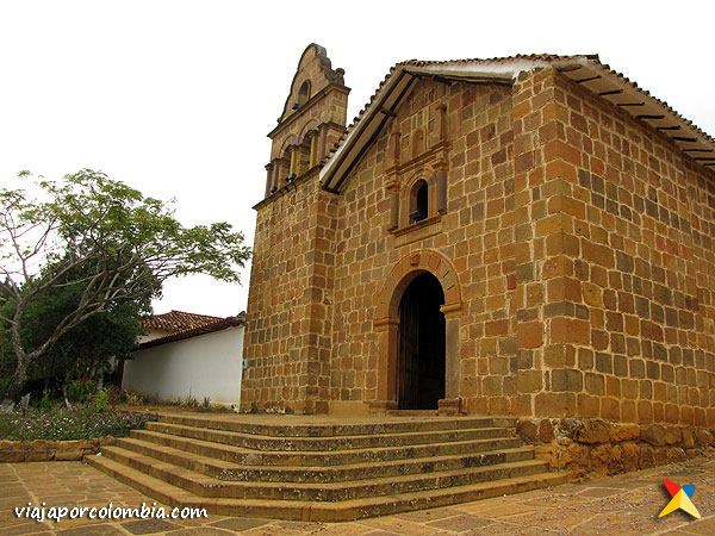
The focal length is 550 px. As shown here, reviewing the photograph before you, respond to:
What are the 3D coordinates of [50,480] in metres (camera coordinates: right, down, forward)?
(-3.44, 2.38, 6.15)

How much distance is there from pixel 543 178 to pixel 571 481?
3595 millimetres

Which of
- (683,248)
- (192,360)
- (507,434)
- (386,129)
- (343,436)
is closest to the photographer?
(343,436)

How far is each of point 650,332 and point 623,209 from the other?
1.74m

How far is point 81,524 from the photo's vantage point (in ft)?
13.4

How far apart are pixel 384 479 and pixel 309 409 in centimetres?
564

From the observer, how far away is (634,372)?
23.1 feet

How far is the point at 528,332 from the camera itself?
6680mm

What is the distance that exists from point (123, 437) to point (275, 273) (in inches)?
199

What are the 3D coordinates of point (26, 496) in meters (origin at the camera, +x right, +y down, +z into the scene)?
(-3.14, 2.17, 5.21)

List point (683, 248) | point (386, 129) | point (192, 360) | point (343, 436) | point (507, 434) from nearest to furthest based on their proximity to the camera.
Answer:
point (343, 436), point (507, 434), point (683, 248), point (386, 129), point (192, 360)

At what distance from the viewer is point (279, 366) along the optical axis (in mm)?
11500

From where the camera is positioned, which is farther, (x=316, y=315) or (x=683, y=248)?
(x=316, y=315)

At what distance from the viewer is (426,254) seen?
907 centimetres

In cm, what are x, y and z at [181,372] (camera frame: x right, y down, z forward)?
(-576, 342, 1798)

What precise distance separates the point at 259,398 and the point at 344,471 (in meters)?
7.54

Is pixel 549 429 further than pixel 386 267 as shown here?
No

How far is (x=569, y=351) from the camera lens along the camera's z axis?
627 cm

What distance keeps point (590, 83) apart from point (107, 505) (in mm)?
7506

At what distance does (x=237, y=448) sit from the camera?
5.50m

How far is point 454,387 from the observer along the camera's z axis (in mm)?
7941

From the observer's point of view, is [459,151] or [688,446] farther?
[459,151]

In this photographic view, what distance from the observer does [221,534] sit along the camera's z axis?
3730mm
